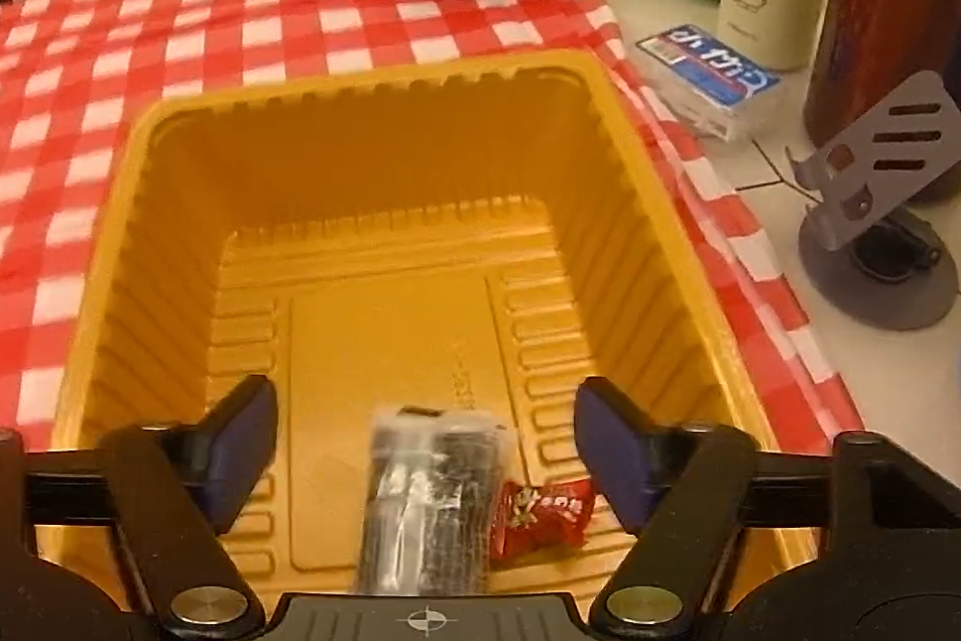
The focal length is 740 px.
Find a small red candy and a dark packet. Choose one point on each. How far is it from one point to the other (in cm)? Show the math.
Small red candy: at (542, 515), depth ~ 22.3 cm
Dark packet: at (428, 505), depth ~ 22.2 cm
Difference in the image plane ~ 3.7 cm
Depth difference = 22.3 - 22.2 = 0.1 cm
Total distance = sqrt(difference in the image plane**2 + depth difference**2) = sqrt(3.7**2 + 0.1**2) = 3.7 cm
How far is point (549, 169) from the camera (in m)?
0.343
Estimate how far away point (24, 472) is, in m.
0.077
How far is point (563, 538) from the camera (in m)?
0.222
